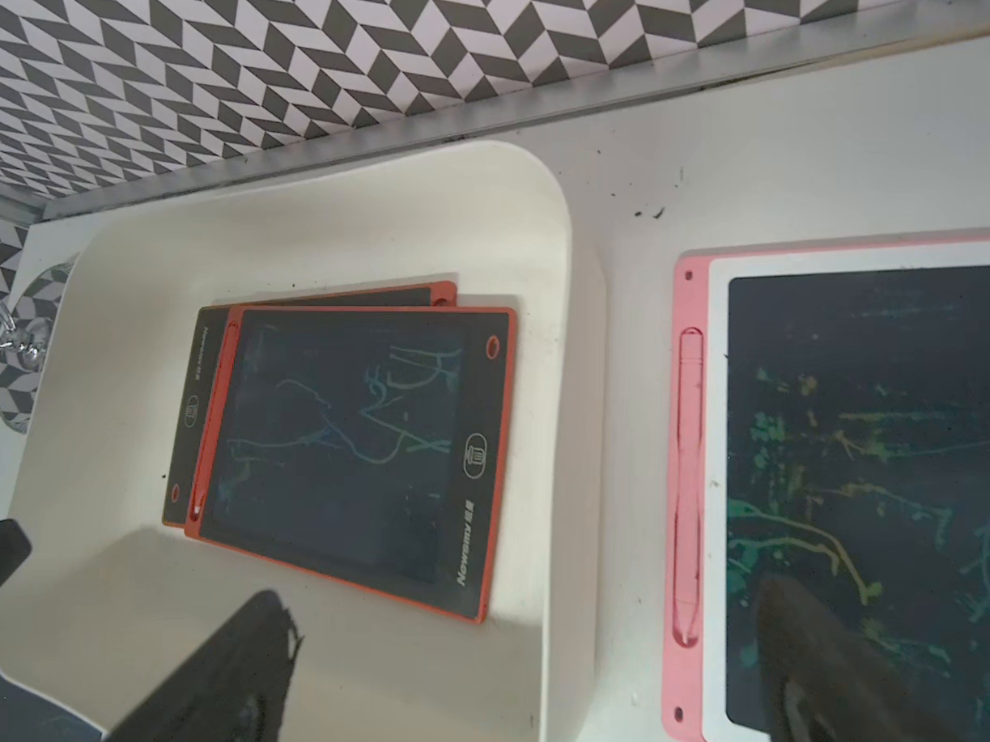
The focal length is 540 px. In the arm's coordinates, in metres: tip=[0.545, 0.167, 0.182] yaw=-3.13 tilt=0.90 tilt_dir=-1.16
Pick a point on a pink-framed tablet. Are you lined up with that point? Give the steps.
Pink-framed tablet: at (932, 474)
Going straight down, the gripper lands at: (644, 554)
Error right in the image ≈ 0.106 m
Error up in the image ≈ 0.029 m
Image right, in the arm's axes = (cos(yaw), sin(yaw)) = (cos(-3.13), sin(-3.13)) = (-1.000, -0.012)
Image up, in the arm's axes = (-sin(yaw), cos(yaw)) = (0.012, -1.000)
Move = error right × image right + error up × image up = 0.106 × (-1.000, -0.012) + 0.029 × (0.012, -1.000) = (-0.106, -0.030) m
Target = tip + move = (0.545, 0.167) + (-0.106, -0.030) = (0.439, 0.137) m
Distance to move = √((-0.106)² + (-0.030)²) = 0.110 m
Lined up (within 0.02 m)? 0.110 ≥ 0.02, so no
